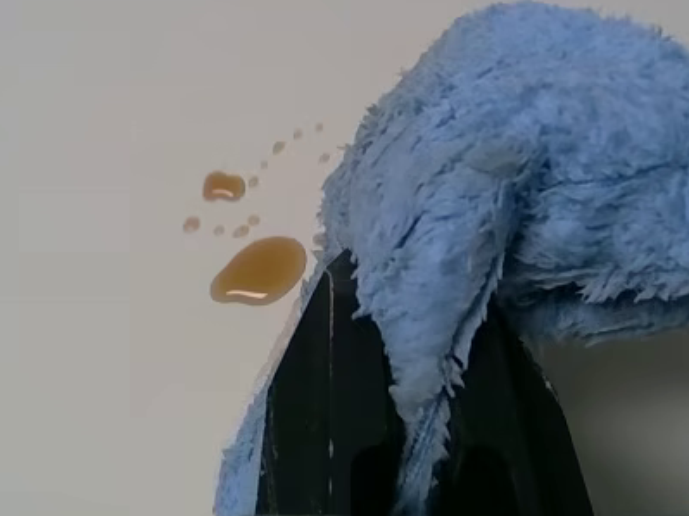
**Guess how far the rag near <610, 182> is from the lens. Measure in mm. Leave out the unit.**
95

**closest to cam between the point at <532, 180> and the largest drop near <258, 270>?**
point at <532, 180>

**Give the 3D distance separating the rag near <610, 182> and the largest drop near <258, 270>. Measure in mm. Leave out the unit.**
141

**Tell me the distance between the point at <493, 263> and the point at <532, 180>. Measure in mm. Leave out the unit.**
13

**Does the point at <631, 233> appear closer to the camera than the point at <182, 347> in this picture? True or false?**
True

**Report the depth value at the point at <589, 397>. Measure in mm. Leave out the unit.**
176

